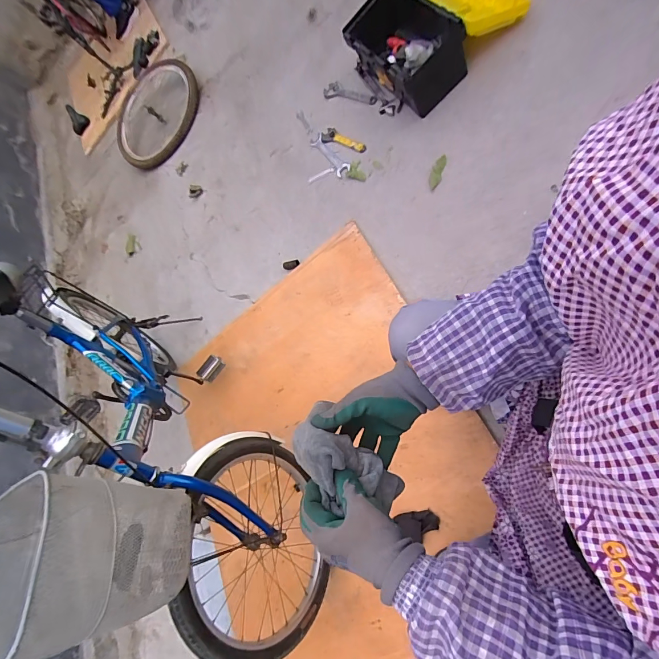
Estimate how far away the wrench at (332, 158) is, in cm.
140.8
